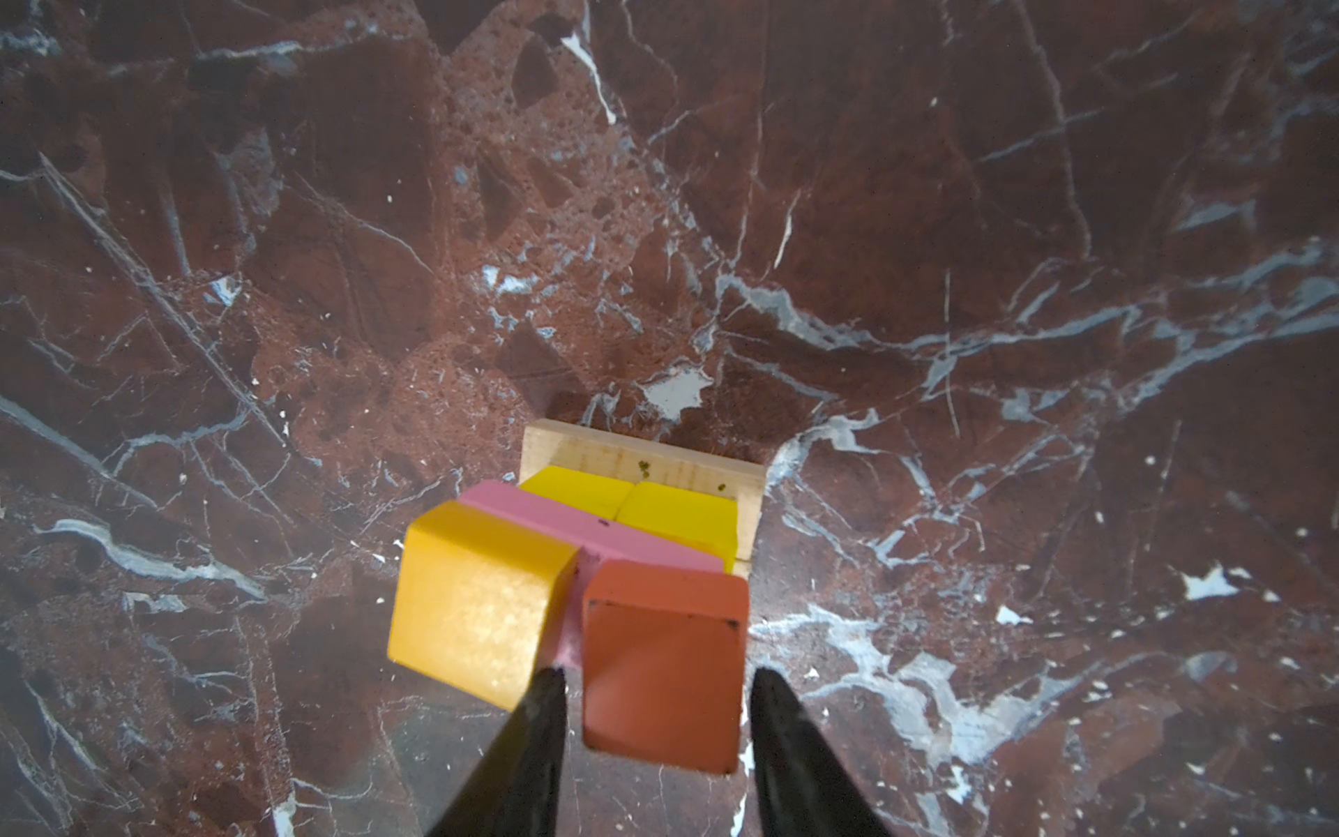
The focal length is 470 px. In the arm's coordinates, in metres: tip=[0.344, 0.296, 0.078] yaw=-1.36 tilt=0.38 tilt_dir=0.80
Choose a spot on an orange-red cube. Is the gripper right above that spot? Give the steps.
Orange-red cube: at (663, 667)
Going straight down, the gripper lands at: (647, 691)
Error right in the image ≈ 0.005 m
Error up in the image ≈ 0.012 m
Image right, in the arm's axes = (cos(yaw), sin(yaw)) = (cos(-1.36), sin(-1.36)) = (0.209, -0.978)
Image up, in the arm's axes = (-sin(yaw), cos(yaw)) = (0.978, 0.209)
Move = error right · image right + error up · image up = 0.005 · (0.209, -0.978) + 0.012 · (0.978, 0.209) = (0.013, -0.002) m
New position = tip + move = (0.344, 0.296) + (0.013, -0.002) = (0.357, 0.294) m
Distance to move = √(0.013² + (-0.002)²) = 0.013 m
Lined up (within 0.02 m)? 0.013 < 0.02, so yes
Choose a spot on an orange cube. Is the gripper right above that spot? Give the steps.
Orange cube: at (478, 602)
Going straight down, the gripper lands at: (647, 691)
Error right in the image ≈ -0.031 m
Error up in the image ≈ 0.020 m
Image right, in the arm's axes = (cos(yaw), sin(yaw)) = (cos(-1.36), sin(-1.36)) = (0.209, -0.978)
Image up, in the arm's axes = (-sin(yaw), cos(yaw)) = (0.978, 0.209)
Move = error right · image right + error up · image up = -0.031 · (0.209, -0.978) + 0.020 · (0.978, 0.209) = (0.013, 0.034) m
New position = tip + move = (0.344, 0.296) + (0.013, 0.034) = (0.357, 0.330) m
Distance to move = √(0.013² + 0.034²) = 0.036 m
Lined up (within 0.02 m)? 0.036 ≥ 0.02, so no
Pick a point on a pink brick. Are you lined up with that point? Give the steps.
Pink brick: at (508, 504)
Going straight down, the gripper lands at: (647, 691)
Error right in the image ≈ -0.034 m
Error up in the image ≈ 0.031 m
Image right, in the arm's axes = (cos(yaw), sin(yaw)) = (cos(-1.36), sin(-1.36)) = (0.209, -0.978)
Image up, in the arm's axes = (-sin(yaw), cos(yaw)) = (0.978, 0.209)
Move = error right · image right + error up · image up = -0.034 · (0.209, -0.978) + 0.031 · (0.978, 0.209) = (0.023, 0.040) m
New position = tip + move = (0.344, 0.296) + (0.023, 0.040) = (0.367, 0.336) m
Distance to move = √(0.023² + 0.040²) = 0.046 m
Lined up (within 0.02 m)? 0.046 ≥ 0.02, so no
